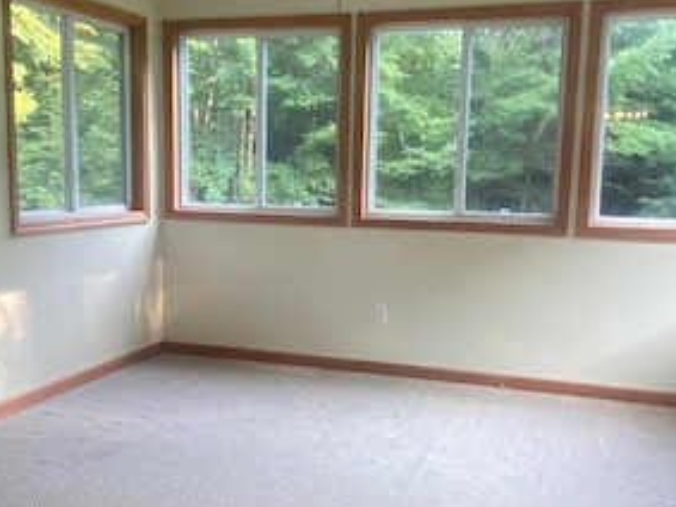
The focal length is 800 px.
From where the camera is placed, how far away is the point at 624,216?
14.4 feet

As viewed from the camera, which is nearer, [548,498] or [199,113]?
[548,498]

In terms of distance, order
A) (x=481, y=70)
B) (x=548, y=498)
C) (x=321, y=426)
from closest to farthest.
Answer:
(x=548, y=498) → (x=321, y=426) → (x=481, y=70)

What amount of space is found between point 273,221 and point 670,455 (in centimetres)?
259

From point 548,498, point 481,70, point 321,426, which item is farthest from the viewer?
point 481,70

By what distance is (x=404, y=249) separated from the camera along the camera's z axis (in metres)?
4.73

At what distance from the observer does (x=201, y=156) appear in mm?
5189

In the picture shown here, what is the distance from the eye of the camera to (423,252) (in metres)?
4.69

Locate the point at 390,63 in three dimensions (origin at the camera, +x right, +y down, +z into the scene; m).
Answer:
(0.30, -1.10, 4.71)

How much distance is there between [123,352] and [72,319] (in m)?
0.57

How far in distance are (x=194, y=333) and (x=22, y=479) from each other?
218 centimetres

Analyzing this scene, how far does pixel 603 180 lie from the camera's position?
14.3 ft

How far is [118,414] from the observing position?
396cm

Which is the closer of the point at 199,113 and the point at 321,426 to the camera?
the point at 321,426

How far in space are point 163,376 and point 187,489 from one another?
5.60ft

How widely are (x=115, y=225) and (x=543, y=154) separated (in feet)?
8.19

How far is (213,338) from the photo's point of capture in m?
5.20

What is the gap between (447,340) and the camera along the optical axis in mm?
4698

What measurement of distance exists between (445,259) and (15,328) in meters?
2.36

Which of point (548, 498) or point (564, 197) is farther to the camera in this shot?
point (564, 197)

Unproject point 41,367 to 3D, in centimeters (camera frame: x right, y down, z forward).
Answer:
(-157, 60, 417)

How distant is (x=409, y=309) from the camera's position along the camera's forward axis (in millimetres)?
4759

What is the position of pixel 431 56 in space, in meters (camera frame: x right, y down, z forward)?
(0.53, -1.12, 4.63)
